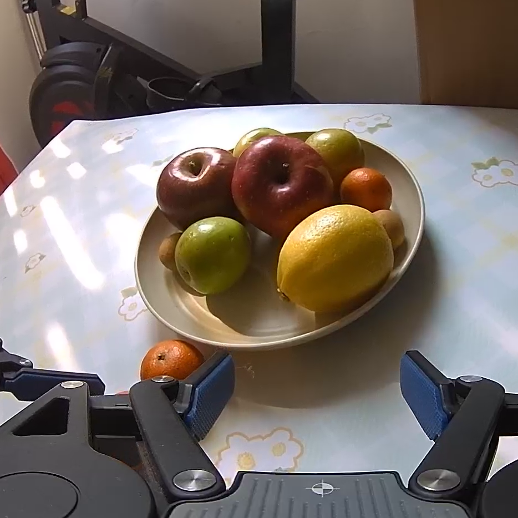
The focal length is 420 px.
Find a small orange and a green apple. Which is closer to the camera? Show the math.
Small orange: pixel (365, 188), depth ≈ 26.3 cm
Green apple: pixel (212, 255), depth ≈ 23.8 cm
Depths: 23.8 < 26.3
Closer to the camera: green apple
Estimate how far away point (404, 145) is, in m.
0.345
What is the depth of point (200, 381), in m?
0.106
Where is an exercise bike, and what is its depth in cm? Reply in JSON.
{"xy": [97, 72], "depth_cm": 78.7}
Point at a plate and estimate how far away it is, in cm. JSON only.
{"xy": [248, 315], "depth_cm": 25.0}
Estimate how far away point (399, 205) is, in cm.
27.5
